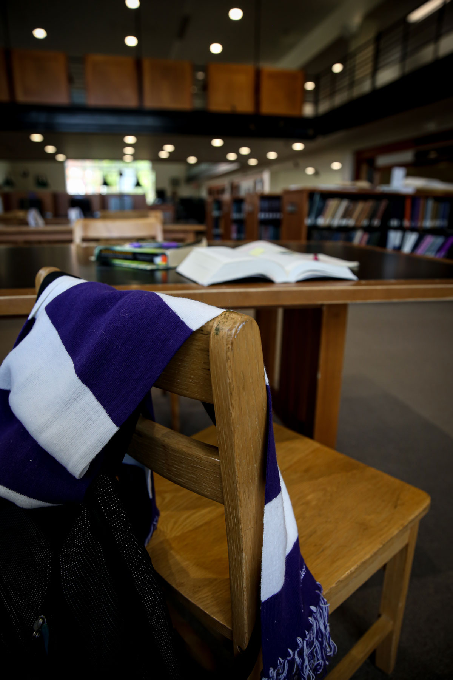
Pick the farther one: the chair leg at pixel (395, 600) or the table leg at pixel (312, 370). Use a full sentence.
Of the pair the chair leg at pixel (395, 600) and the table leg at pixel (312, 370), the one farther out is the table leg.
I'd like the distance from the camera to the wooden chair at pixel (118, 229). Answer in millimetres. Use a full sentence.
The distance between the lens and the wooden chair at pixel (118, 229) is 2369 millimetres.
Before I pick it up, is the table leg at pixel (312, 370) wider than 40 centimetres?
No.
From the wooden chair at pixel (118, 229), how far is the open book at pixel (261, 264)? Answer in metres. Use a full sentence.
The straight-line distance between the wooden chair at pixel (118, 229) and the open book at pixel (261, 264) is 1.506 metres.
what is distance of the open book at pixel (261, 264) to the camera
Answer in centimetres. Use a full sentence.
From the viewpoint of this photo, the open book at pixel (261, 264) is 102.7 centimetres away.
